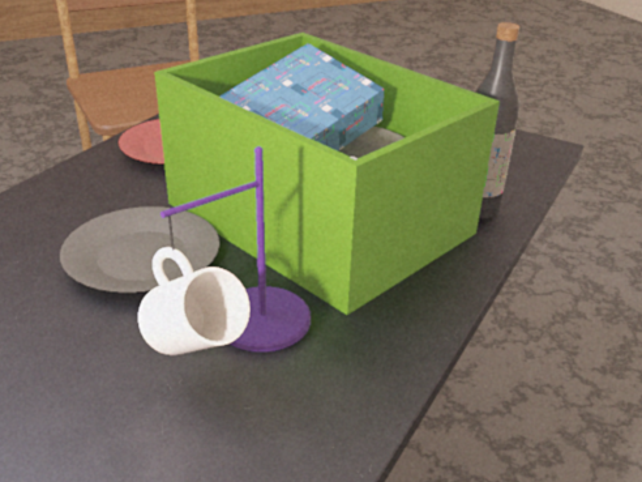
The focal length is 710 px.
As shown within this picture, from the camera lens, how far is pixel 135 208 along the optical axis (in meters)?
1.127

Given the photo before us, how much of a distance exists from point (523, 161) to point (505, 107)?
1.009 feet

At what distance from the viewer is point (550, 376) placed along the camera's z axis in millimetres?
1823

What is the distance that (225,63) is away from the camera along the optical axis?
113.5cm

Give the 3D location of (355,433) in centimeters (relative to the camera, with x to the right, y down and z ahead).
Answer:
(3.8, 21.1, 77.7)

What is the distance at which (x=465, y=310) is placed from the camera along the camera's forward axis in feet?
3.168

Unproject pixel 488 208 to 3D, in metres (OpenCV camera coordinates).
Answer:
(0.274, -0.053, 1.162)

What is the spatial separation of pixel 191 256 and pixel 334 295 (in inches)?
9.06

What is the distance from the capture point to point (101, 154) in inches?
52.02

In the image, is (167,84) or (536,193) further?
(536,193)

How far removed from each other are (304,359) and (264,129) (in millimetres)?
298

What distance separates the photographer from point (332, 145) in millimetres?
1054

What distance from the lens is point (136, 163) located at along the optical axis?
129.6cm

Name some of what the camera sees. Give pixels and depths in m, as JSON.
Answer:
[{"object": "mug", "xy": [202, 305], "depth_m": 0.842}, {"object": "plate", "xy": [132, 247], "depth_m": 1.064}]

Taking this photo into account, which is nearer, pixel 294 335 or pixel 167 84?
pixel 294 335

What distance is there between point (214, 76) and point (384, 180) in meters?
0.391

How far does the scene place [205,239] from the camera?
106.8 cm
